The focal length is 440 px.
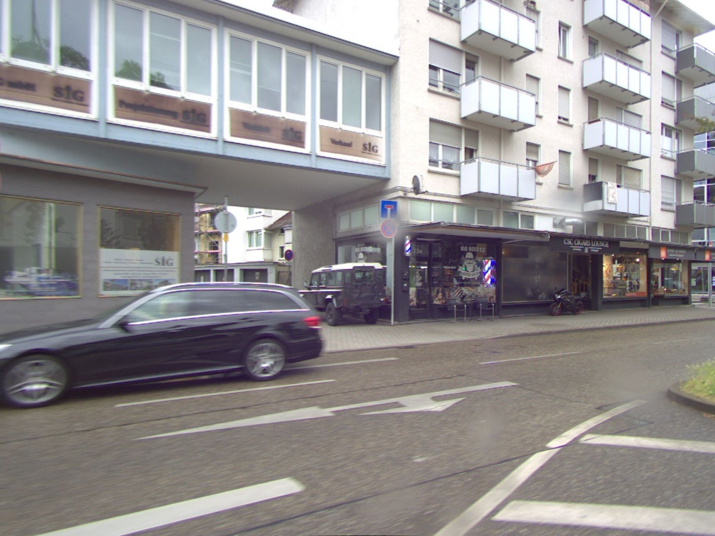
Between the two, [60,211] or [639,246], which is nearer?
[60,211]

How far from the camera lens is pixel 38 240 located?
1284 cm

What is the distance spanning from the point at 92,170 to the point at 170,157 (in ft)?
7.66

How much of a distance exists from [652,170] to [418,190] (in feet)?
54.5

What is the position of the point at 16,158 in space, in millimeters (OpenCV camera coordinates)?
(-8045, -2486, 10587)

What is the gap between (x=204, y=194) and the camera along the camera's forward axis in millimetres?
20226

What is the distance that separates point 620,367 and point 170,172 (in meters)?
12.6

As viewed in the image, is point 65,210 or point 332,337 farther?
point 65,210

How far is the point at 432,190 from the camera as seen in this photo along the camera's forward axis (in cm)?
1594

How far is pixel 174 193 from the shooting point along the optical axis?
1351 cm

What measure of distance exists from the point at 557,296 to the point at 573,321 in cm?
333

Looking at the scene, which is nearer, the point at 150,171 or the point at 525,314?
the point at 150,171

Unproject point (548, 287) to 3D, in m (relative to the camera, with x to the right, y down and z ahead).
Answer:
(8.60, 0.85, 19.57)

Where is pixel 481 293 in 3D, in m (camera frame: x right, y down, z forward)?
(4.81, 0.97, 17.02)

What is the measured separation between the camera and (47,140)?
11.2 meters

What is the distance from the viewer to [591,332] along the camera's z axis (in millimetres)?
12606

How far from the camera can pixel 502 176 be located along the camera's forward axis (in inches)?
641

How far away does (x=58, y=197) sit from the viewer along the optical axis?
37.2ft

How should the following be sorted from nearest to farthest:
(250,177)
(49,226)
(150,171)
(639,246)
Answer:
(49,226)
(150,171)
(250,177)
(639,246)

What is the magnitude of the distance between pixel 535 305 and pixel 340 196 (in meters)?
9.81

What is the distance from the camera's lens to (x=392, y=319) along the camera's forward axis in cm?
1519

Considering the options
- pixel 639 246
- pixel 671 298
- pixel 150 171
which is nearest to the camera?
pixel 150 171

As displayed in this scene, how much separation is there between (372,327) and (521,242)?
28.4ft
